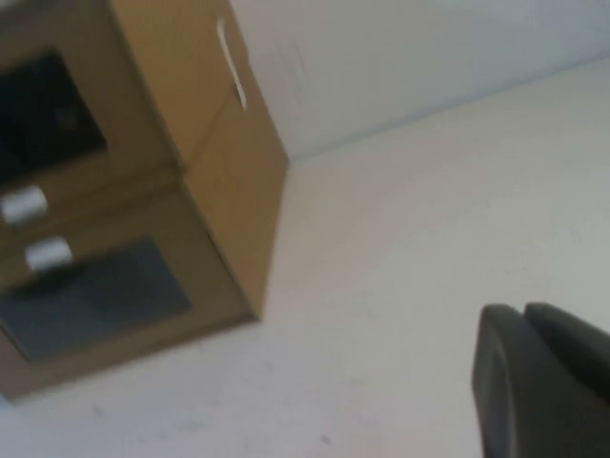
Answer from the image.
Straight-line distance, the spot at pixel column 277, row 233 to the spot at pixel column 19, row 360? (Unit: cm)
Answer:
27.0
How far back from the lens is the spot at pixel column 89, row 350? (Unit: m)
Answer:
0.506
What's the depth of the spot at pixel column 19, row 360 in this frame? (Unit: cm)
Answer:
51.4
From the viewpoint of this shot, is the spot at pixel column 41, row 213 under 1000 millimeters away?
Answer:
yep
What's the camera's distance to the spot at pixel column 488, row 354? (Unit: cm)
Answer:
10.4
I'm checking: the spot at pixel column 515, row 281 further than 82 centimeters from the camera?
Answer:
nope
